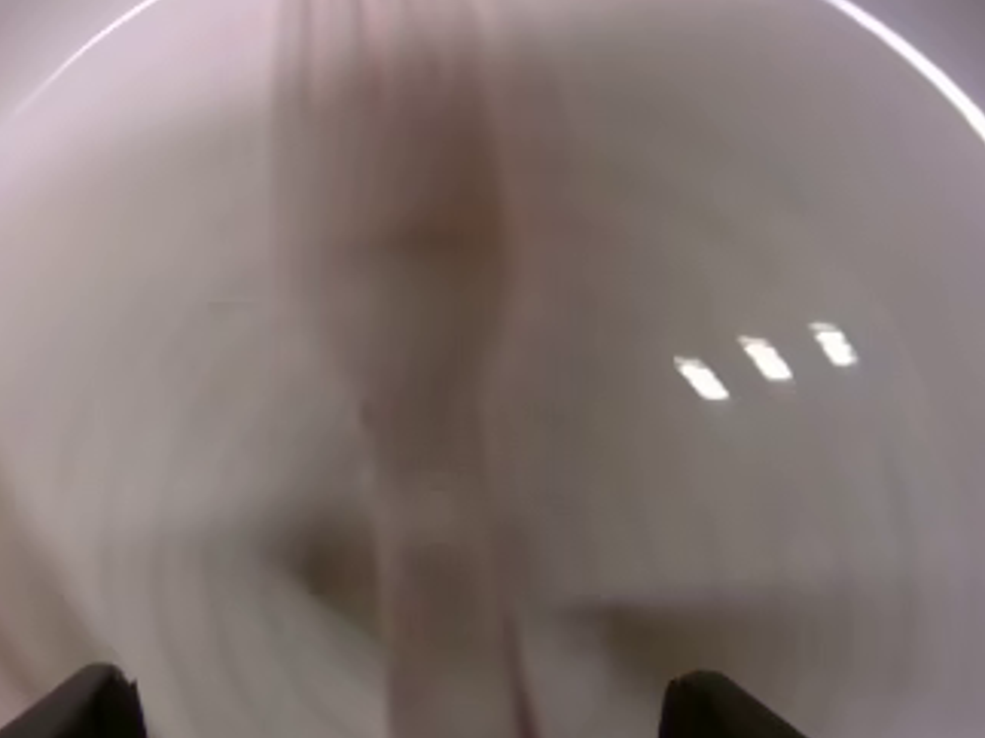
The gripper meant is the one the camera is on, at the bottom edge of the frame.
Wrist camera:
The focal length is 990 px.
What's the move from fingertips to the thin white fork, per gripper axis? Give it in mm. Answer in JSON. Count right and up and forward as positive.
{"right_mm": -1, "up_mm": 43, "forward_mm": 45}

